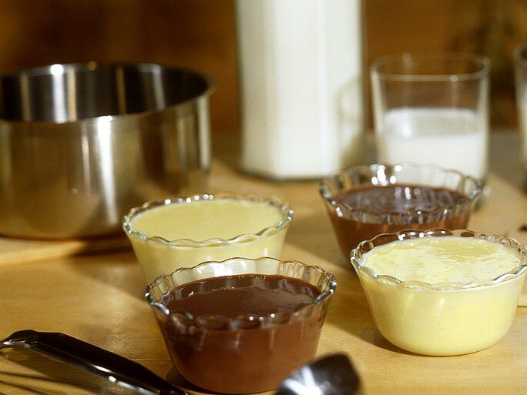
Comparing the fluted glass bowl at (240, 334) with pixel (143, 165), the object at greater depth is pixel (143, 165).
The scene depth at the glass bowl rim at (243, 319) is 86.2 cm.
Pixel (21, 23) has a depth from the camera of 174.6 cm.
Relative to the camera, pixel (39, 153) sits at a depth of 104.1 cm.
A string stretched from the glass bowl rim at (243, 319) to the fluted glass bowl at (240, 334) would measure 1.3 cm.
